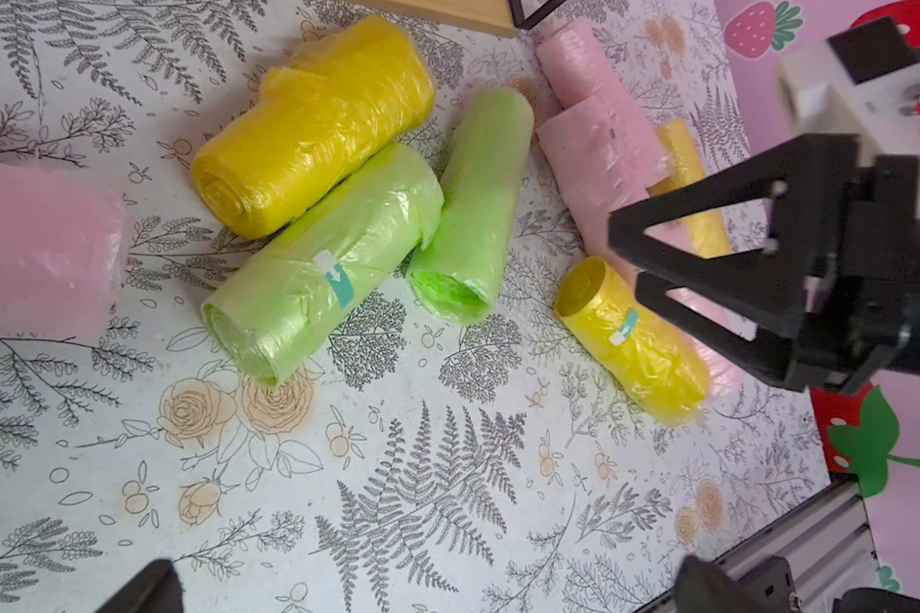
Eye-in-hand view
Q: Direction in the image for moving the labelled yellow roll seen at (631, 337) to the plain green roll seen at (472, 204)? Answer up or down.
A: up
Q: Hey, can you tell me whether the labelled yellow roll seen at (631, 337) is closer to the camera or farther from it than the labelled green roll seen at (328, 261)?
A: farther
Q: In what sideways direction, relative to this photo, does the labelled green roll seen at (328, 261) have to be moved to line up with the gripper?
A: right
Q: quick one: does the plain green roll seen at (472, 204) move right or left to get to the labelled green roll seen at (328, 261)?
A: left
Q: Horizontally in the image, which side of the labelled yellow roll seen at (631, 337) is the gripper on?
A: left
